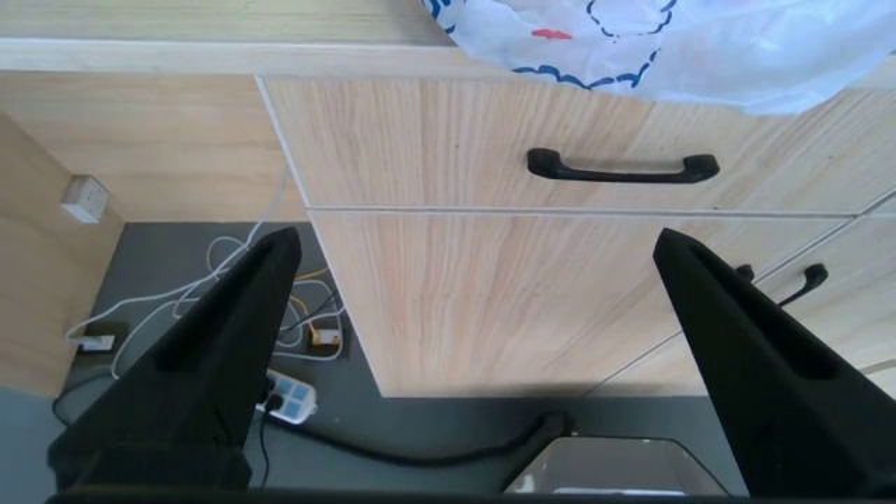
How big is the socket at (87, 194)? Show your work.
Physical span ≈ 9.3 cm
Opposite edges: (77, 218), (95, 179)
Span in the image = √((95 - 77)² + (218 - 179)²) = 43 px
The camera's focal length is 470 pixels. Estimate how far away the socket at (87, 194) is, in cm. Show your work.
Depth = focal length × physical span / span in the image = 470 × 9.3 / 43 = 101.7 cm
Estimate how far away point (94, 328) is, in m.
1.030
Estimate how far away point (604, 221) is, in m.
0.383
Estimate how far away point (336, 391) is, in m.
1.012
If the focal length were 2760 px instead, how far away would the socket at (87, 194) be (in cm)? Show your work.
Depth = focal length × physical span / span in the image = 2760 × 9.3 / 43 = 596.9 cm
